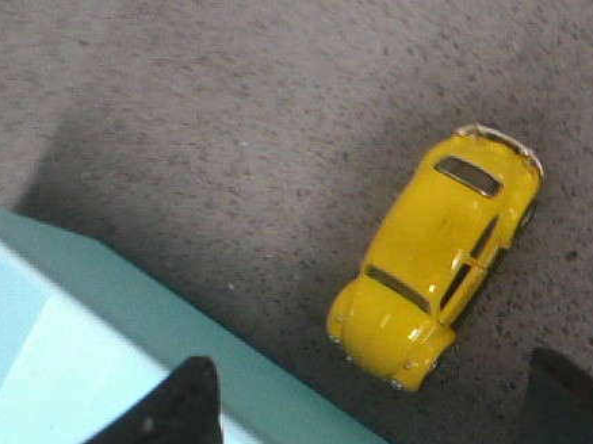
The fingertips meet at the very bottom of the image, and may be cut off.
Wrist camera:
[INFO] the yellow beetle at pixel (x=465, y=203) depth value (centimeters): 23.4
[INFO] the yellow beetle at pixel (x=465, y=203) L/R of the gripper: right
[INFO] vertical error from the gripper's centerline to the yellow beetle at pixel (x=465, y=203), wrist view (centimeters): up 0.3
